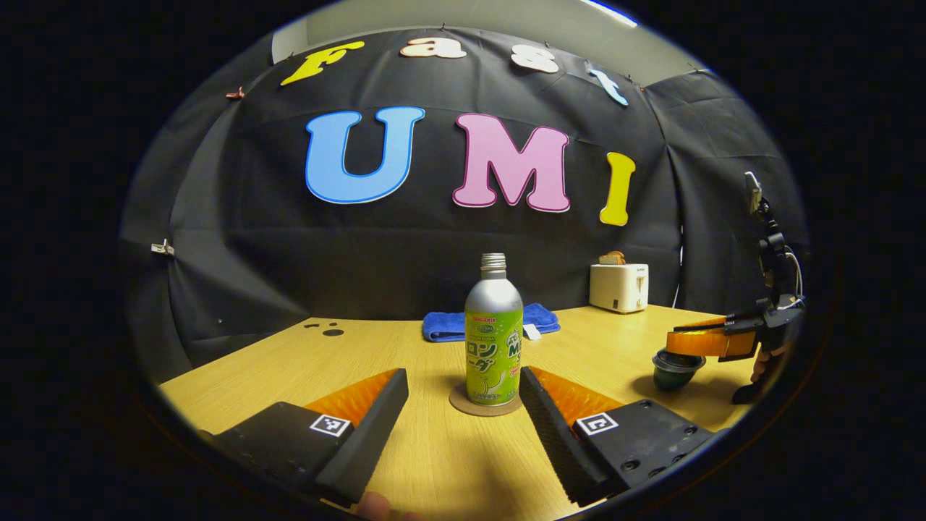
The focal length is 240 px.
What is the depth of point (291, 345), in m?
0.37
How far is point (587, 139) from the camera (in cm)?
68.2
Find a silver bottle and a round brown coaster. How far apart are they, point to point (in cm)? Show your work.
Silver bottle: at (493, 340), depth ≈ 22.2 cm
Round brown coaster: at (488, 410), depth ≈ 22.0 cm
Offset across the image ≈ 10.5 cm
Depth offset = 22.2 − 22.0 = 0.2 cm
Distance = √(offset across the image² + depth offset²) = √(10.5² + 0.2²) = 10.5 cm
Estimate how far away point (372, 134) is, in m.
0.56
